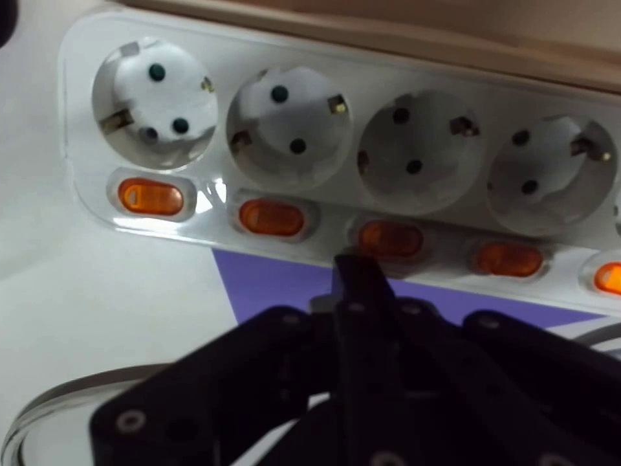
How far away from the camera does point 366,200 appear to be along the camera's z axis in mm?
159

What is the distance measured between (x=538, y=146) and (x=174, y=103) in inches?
4.95

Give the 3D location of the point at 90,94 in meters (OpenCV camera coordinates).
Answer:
(-0.068, -0.043, 0.141)

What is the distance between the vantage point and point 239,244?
0.545 feet

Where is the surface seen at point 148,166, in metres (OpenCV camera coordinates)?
(-0.053, -0.022, 0.152)

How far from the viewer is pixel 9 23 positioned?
16.7cm

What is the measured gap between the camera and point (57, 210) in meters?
0.198

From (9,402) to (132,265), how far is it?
4.48 inches

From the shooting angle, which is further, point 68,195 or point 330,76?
point 68,195

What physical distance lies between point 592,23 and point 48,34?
0.640 ft

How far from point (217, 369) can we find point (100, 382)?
171 millimetres

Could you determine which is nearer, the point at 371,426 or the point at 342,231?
the point at 371,426

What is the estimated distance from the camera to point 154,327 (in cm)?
22.4

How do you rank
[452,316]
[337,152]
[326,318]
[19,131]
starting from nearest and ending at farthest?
[326,318], [337,152], [19,131], [452,316]

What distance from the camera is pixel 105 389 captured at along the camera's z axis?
0.236 meters

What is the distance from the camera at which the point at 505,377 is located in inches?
3.80

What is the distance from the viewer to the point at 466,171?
16.1 cm

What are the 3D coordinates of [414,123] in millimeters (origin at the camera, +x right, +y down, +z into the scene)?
(35, -37, 166)

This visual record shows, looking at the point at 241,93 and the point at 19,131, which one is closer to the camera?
the point at 241,93

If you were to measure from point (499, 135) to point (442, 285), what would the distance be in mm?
56

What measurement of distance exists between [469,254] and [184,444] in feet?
0.389

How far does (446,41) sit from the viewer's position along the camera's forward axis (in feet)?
0.531

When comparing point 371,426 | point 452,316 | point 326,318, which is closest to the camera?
point 371,426
